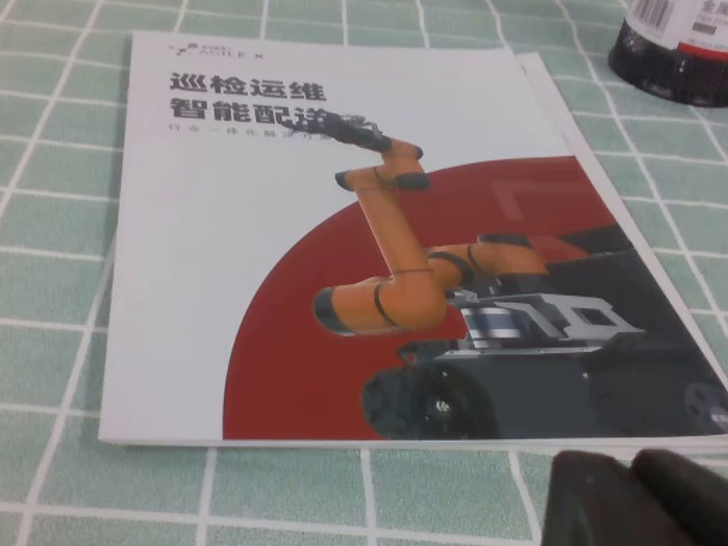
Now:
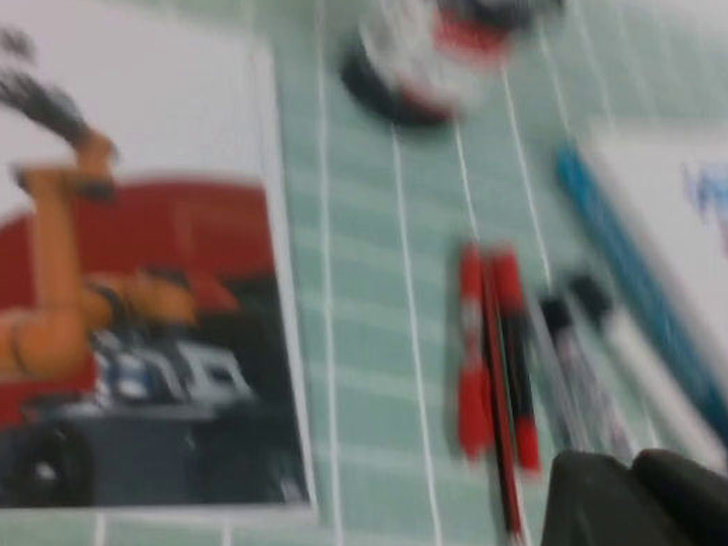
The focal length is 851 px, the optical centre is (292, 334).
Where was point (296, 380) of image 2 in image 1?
[679, 314]
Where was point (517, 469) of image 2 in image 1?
out of view
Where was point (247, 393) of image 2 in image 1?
[628, 328]
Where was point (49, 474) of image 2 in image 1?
[445, 408]
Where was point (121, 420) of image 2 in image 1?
[503, 357]
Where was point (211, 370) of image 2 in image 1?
[582, 311]
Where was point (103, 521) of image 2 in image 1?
[513, 451]
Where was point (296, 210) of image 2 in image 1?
[615, 177]
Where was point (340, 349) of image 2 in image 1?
[716, 286]
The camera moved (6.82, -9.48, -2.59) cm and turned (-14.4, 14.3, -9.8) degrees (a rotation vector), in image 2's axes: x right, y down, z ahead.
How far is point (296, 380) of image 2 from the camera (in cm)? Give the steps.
Match in image 1: (679, 314)
Lens distortion: small
With the camera's turn undone = (679, 314) rotated by (14.4, -14.3, 9.8) degrees = (467, 151)
Disparity in y = 151 - 380 = -229 px
Pixels from centre = 151 - 334 = -183 px
Depth = (focal length * move down - pixels from centre * move ahead) / disparity = (851 * (-9.48) - (-183) * (-2.59)) / (-229) = (-8067.48 - 473.97) / (-229) = -8541.45 / (-229) = 37.3 cm
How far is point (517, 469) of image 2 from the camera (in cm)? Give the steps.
Match in image 1: out of view, so can't triangulate
Depth ~ 39.6 cm
